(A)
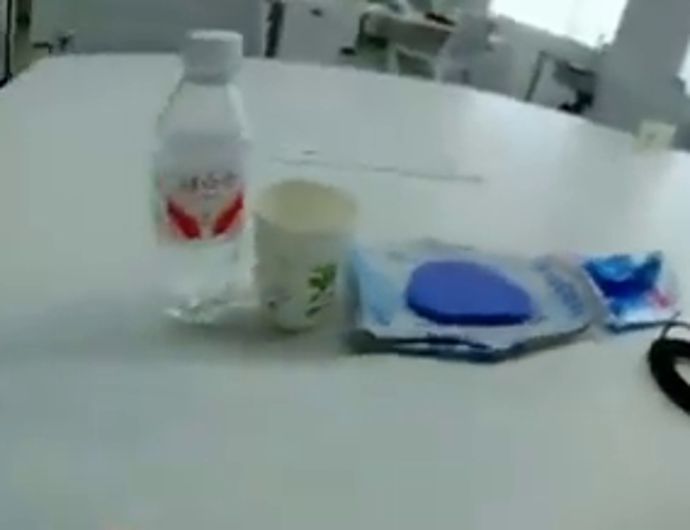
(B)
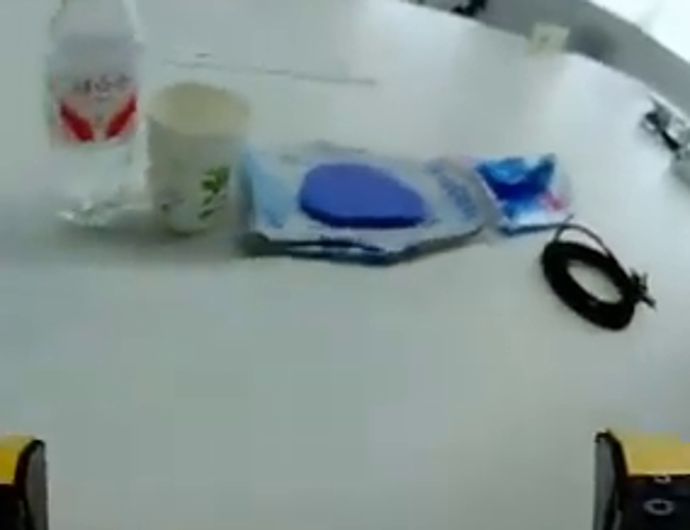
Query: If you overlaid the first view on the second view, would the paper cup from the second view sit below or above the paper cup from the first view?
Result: above
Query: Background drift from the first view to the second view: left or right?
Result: left
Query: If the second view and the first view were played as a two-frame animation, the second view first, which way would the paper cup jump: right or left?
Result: right
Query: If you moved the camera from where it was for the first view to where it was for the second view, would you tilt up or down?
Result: down
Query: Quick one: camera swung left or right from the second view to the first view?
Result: left
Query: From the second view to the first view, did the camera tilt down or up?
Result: up
